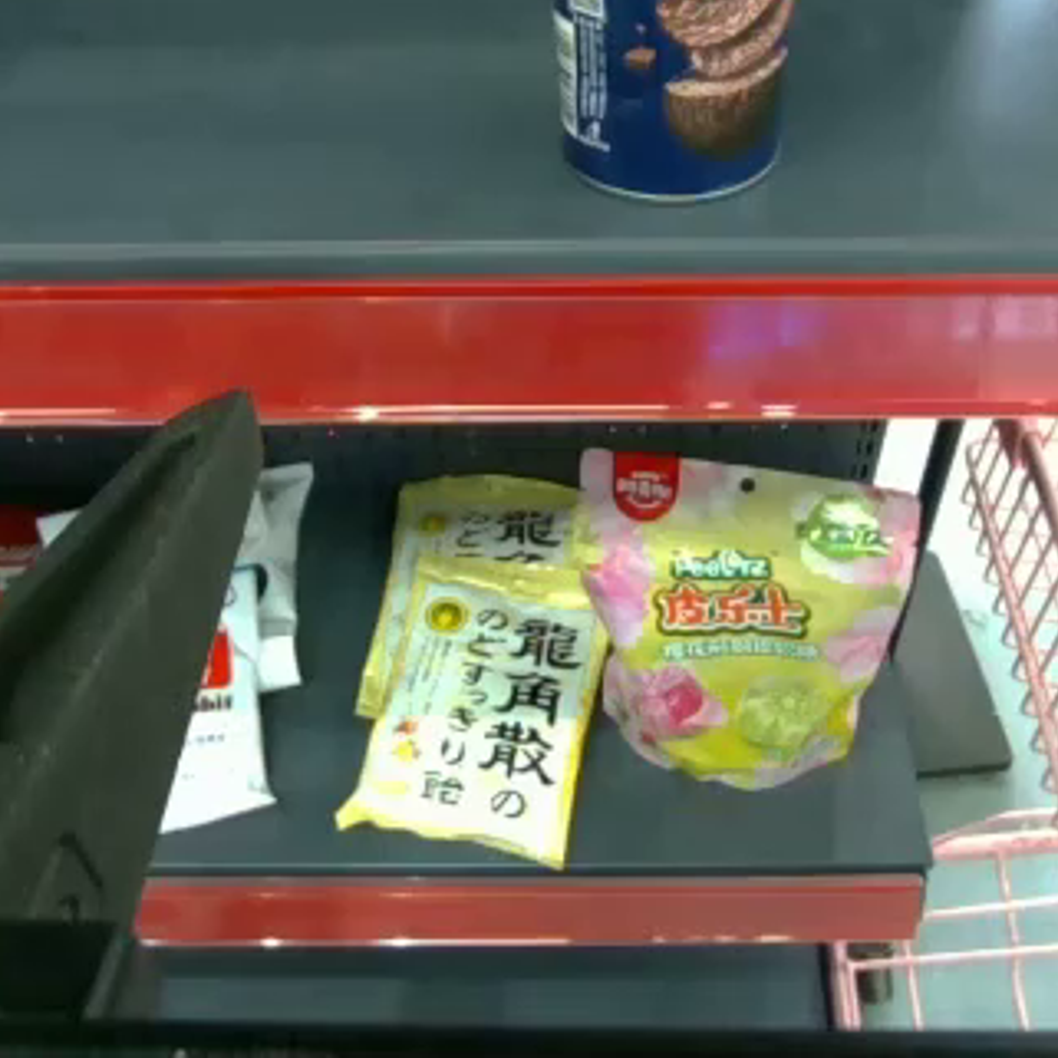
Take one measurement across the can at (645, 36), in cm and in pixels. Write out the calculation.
Actual span ≈ 6.0 cm
Opposite edges: (558, 36), (786, 36)
Span in pixels = 786 - 558 = 228 px
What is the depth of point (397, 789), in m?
0.611
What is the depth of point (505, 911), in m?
0.607
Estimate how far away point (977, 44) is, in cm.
37.8
